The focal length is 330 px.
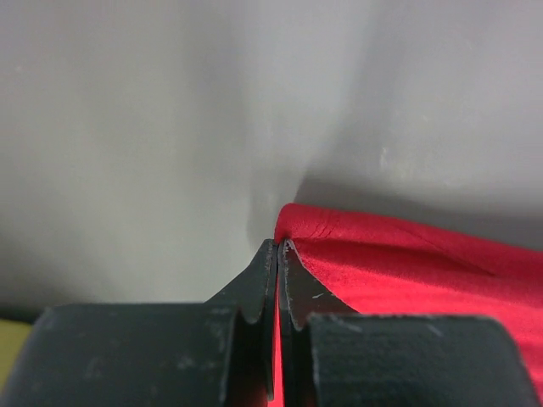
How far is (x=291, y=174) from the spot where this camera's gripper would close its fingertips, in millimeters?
38

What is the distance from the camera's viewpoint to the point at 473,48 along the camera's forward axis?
0.133 meters

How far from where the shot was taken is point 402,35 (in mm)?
132

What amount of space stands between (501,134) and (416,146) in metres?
0.038

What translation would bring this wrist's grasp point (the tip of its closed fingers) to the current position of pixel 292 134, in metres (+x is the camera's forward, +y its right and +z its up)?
(0.006, 0.007, 0.052)

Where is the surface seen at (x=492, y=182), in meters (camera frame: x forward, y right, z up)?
(0.163, 0.108, 0.011)

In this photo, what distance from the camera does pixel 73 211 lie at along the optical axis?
0.183 metres

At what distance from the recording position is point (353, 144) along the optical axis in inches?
6.17

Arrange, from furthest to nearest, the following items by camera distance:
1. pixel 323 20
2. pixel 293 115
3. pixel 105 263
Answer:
pixel 105 263 > pixel 293 115 > pixel 323 20

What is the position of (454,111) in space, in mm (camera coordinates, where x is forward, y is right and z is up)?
(147, 80, 41)

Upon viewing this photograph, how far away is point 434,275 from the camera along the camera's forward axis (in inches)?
6.72

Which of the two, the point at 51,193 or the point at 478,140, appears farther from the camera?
the point at 51,193

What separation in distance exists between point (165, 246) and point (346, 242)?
10.4 cm

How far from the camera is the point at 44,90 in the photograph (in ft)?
0.491

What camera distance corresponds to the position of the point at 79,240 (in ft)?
0.635

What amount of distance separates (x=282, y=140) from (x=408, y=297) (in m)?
0.108

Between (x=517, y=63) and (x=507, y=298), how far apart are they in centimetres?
11.6

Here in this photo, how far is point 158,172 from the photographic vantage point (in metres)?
0.169

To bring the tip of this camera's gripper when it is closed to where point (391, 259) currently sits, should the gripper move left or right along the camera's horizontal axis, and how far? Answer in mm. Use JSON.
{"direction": "right", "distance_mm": 59}

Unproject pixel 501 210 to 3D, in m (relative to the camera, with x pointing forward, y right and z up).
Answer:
(0.171, 0.118, -0.003)

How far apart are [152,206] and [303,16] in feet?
0.391

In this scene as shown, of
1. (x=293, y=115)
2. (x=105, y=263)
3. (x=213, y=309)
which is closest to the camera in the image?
(x=213, y=309)

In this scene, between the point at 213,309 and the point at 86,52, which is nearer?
the point at 213,309

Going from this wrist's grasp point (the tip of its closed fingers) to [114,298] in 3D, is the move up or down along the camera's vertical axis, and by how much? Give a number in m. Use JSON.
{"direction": "down", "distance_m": 0.043}

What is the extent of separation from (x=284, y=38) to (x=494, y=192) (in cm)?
12.7

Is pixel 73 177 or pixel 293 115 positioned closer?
pixel 293 115

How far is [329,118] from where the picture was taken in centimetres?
15.1
